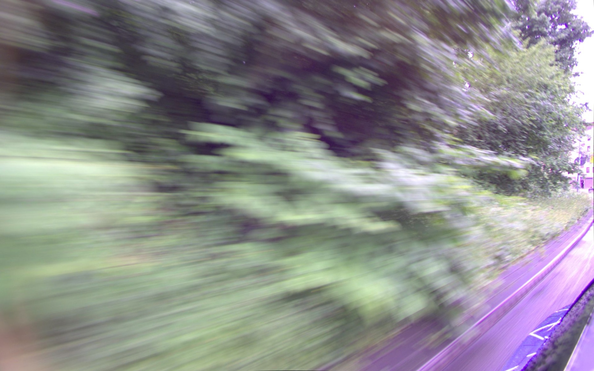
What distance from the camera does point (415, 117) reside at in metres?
4.66

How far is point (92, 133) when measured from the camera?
144 inches

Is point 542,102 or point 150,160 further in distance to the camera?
point 542,102

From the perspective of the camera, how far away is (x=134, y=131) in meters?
4.26

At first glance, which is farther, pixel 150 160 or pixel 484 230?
pixel 484 230

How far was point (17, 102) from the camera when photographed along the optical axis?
350 cm

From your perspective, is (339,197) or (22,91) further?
(22,91)

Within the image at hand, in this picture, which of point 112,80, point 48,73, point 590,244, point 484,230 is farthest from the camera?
point 590,244

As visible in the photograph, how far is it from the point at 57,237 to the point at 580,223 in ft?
46.3

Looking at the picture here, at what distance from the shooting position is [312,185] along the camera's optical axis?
2763 mm

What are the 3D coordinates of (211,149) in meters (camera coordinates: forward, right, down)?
(6.01, -1.60, -0.62)

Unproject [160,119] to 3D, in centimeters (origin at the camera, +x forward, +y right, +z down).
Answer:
(452, -195, -88)

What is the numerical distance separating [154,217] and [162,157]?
0.76m

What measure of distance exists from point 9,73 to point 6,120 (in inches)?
34.1

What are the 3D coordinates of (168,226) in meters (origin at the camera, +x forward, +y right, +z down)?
(4.02, -1.63, 0.57)

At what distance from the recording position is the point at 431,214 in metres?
3.72

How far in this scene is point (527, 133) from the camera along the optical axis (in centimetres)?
1333

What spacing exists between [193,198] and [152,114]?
138 centimetres

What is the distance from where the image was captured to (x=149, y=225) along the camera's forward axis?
365cm

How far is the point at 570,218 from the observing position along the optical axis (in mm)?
9894

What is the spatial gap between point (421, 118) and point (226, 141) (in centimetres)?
290

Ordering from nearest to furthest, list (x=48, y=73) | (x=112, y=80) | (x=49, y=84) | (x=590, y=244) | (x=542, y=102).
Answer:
(x=112, y=80) → (x=48, y=73) → (x=49, y=84) → (x=590, y=244) → (x=542, y=102)

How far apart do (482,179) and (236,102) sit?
12450 millimetres
